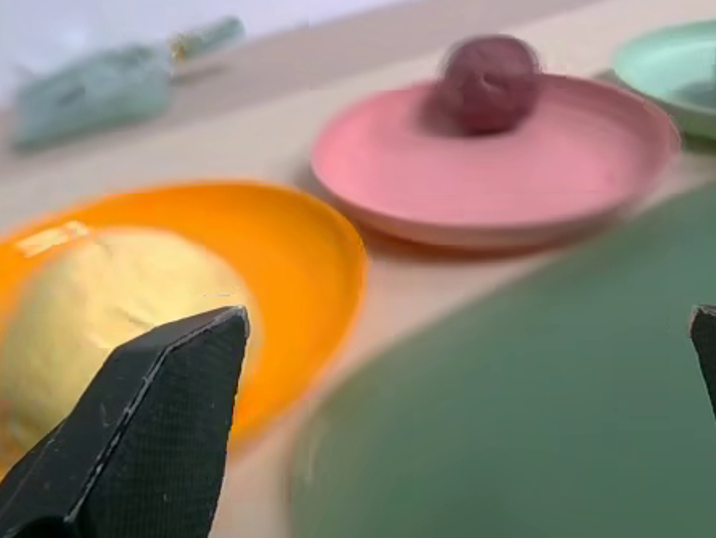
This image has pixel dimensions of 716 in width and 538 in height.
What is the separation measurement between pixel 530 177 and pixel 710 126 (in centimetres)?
10.4

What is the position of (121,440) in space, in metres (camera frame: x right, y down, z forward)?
(-0.023, 0.017, 0.065)

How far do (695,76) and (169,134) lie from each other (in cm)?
37.6

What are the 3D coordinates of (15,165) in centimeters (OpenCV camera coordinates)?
(-24.1, -7.3, 47.0)

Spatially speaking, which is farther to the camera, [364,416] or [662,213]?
[662,213]

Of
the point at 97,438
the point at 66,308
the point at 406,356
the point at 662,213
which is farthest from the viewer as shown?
the point at 662,213

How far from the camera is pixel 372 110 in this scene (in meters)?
0.403

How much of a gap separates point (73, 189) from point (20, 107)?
0.672ft

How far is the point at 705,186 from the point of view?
0.311m

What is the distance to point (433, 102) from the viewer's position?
415mm

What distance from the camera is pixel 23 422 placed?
0.185 metres

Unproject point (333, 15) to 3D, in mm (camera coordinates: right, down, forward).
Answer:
(-27, -289, 732)

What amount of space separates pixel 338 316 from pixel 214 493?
167mm

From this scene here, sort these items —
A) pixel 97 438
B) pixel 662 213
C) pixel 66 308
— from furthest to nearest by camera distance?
1. pixel 662 213
2. pixel 66 308
3. pixel 97 438

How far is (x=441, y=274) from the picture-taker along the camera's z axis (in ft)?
0.921

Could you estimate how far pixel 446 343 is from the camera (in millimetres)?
240

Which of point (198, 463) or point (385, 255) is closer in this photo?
point (198, 463)

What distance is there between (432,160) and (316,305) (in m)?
0.146

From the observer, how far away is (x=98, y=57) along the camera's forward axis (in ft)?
1.958

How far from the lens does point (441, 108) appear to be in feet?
1.360

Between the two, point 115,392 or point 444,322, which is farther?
point 444,322

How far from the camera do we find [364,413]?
218mm

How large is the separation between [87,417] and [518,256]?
239 millimetres
